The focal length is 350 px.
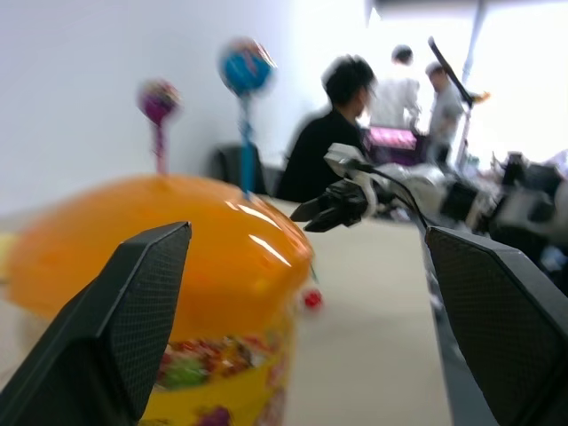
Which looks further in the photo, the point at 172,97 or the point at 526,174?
the point at 526,174

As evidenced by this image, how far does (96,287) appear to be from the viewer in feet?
0.207

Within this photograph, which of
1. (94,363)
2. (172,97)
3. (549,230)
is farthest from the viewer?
(549,230)

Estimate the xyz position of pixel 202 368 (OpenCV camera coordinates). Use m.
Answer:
(-0.033, 0.063, 0.141)

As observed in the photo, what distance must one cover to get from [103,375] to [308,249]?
0.440 ft

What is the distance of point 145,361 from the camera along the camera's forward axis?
70mm

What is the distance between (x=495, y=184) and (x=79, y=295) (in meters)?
0.491

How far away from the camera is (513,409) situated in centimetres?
6.5

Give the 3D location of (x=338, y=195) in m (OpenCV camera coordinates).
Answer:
(0.068, -0.024, 0.436)

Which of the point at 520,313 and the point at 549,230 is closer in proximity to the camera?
the point at 520,313

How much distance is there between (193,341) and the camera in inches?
5.43

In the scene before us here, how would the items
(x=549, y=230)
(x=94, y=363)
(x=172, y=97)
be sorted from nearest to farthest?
(x=94, y=363) → (x=172, y=97) → (x=549, y=230)

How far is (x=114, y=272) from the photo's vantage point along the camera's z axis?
0.067 m

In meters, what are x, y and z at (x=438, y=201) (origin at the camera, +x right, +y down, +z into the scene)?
(0.184, -0.016, 0.414)

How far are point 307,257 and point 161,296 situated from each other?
10.8 cm

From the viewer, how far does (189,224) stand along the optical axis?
104mm

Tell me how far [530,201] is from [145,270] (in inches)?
16.68

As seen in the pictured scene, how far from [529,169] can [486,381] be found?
445 mm

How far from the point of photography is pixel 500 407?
6.8 centimetres

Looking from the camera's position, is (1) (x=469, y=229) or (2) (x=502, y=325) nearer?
(2) (x=502, y=325)

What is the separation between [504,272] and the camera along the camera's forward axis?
0.069 meters

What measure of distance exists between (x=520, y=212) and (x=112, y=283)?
42.2 cm

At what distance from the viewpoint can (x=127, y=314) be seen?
0.205 feet
